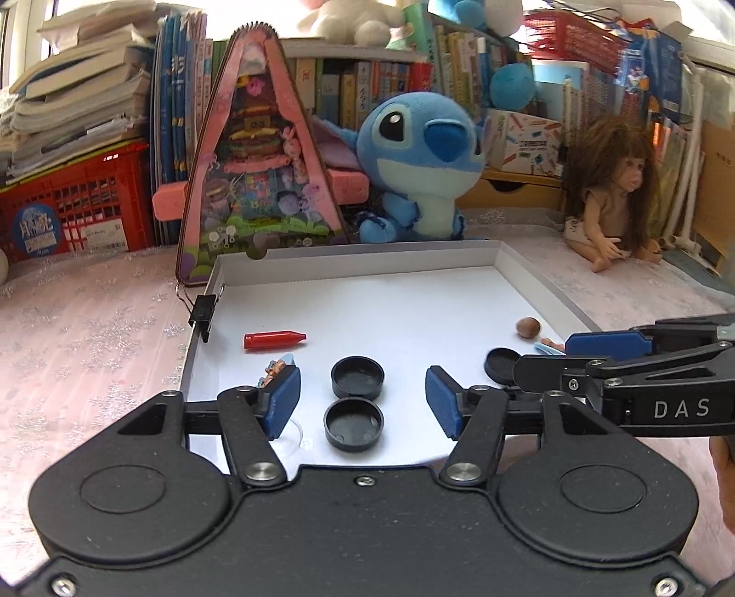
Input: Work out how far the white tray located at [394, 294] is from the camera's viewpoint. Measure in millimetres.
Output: It's about 312 millimetres away.
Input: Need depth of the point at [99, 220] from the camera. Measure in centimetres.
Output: Roughly 32.1 centimetres from the viewpoint.
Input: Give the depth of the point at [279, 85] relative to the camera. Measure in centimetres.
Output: About 24.1 centimetres.
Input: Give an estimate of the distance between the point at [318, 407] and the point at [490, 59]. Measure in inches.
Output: Somewhere around 21.1 inches.
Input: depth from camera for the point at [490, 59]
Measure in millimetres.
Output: The camera is 423 millimetres from the point at [490, 59].
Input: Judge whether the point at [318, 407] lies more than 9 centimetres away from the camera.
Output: yes
